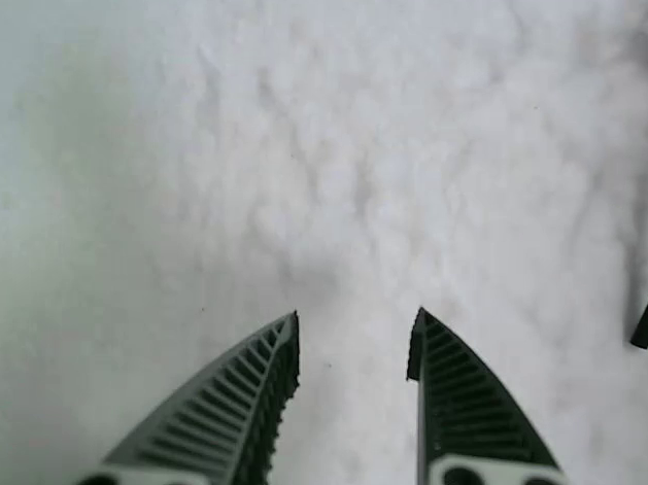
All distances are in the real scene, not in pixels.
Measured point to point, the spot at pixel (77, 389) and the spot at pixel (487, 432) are thirteen centimetres apart.
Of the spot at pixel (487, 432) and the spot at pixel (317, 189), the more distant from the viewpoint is the spot at pixel (317, 189).
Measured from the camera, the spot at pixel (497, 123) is fifteen centimetres away.
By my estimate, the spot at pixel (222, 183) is fifteen centimetres from the camera.
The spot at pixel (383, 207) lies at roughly fifteen centimetres from the camera.
